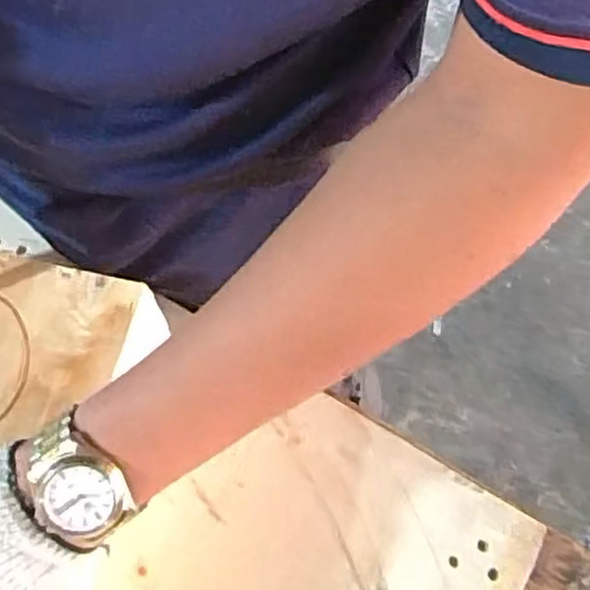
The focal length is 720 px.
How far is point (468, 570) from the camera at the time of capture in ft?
1.415

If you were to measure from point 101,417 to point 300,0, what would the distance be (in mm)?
183

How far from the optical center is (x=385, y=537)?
0.437 meters

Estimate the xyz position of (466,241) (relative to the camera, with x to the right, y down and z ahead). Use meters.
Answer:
(0.062, -0.021, 0.260)

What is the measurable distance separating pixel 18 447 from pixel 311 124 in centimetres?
18.7

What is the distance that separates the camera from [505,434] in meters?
1.215

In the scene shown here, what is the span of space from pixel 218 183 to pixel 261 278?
2.93 inches

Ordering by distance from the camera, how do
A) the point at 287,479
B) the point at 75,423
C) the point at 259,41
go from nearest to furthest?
the point at 259,41 → the point at 75,423 → the point at 287,479

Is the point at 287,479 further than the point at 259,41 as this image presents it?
Yes

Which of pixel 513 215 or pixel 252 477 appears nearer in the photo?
pixel 513 215

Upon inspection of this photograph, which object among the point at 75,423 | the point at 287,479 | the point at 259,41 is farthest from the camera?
the point at 287,479

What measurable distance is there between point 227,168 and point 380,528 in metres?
0.235

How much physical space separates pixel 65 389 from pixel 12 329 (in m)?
0.044

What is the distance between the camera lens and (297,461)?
455mm

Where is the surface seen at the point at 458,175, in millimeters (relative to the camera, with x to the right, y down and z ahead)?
(59, -44, 257)

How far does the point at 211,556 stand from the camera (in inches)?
17.06

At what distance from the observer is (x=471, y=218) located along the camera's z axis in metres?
0.257

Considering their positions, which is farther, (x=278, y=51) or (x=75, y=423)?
(x=75, y=423)

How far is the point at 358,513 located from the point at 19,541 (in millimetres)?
205

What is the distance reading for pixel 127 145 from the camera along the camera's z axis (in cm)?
31.2

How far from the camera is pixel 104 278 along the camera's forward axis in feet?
1.300

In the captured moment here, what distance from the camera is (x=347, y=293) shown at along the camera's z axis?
27.2 centimetres

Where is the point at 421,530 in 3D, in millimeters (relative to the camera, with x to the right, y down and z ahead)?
(73, 132, 439)
